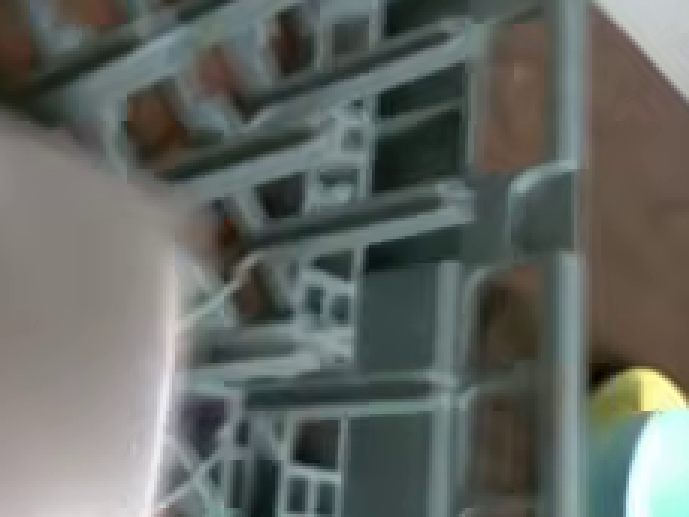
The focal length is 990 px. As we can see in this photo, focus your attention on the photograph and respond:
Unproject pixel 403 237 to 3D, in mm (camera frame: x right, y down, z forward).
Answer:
(20, -7, 345)

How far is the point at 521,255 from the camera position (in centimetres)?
31.7

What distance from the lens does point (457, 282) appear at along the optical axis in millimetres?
342

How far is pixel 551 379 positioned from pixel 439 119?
11.3cm

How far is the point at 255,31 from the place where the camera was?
0.348 meters

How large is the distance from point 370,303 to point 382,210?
1.90 inches

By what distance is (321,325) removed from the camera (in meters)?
0.356

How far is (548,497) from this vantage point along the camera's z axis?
29.7cm

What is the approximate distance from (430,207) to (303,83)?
68mm

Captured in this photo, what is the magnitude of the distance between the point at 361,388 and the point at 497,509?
0.065 meters

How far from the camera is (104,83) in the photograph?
0.892 feet

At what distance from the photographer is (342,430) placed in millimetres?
351

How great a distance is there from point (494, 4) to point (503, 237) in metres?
0.093

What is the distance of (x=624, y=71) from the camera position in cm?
62.1

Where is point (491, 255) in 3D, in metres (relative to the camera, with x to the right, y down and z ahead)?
(0.049, -0.001, 0.332)

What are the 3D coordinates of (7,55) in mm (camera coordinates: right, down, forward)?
(-95, -57, 275)

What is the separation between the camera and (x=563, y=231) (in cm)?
31.7
